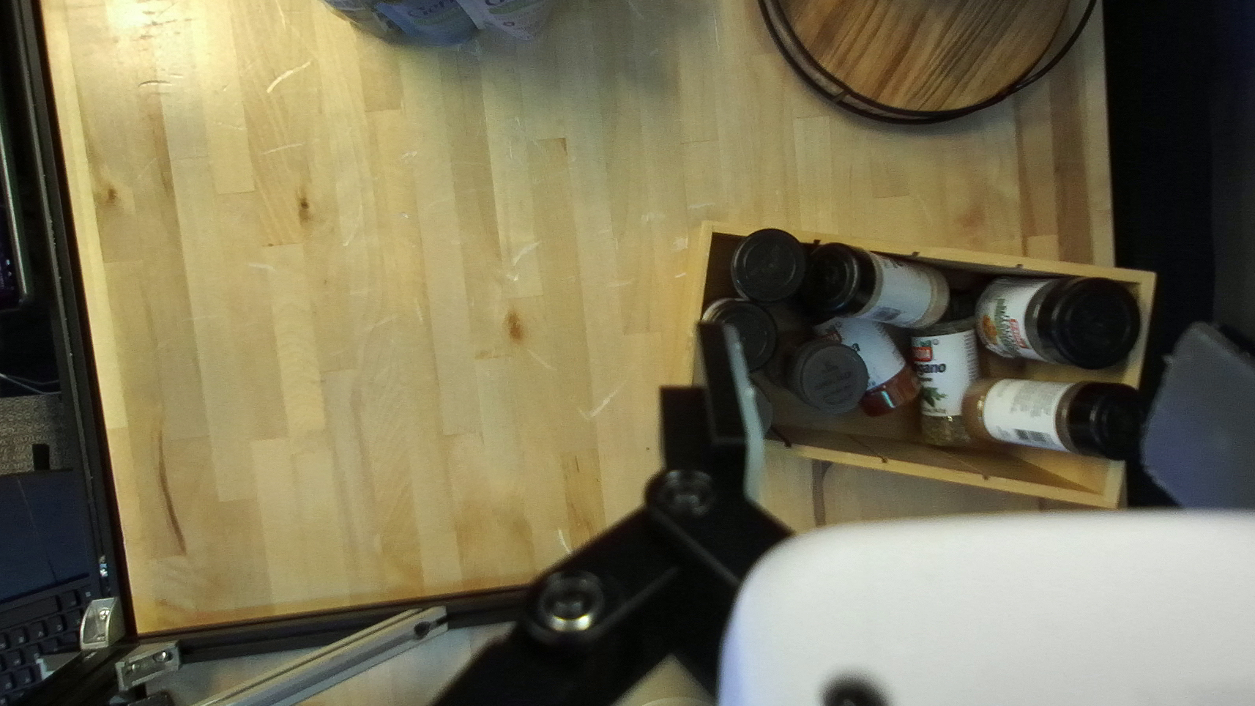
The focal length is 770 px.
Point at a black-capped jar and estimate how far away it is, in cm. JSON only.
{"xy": [1052, 319], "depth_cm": 45.5}
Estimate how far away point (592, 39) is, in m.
0.56
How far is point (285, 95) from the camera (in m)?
0.55
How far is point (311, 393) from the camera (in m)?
0.57
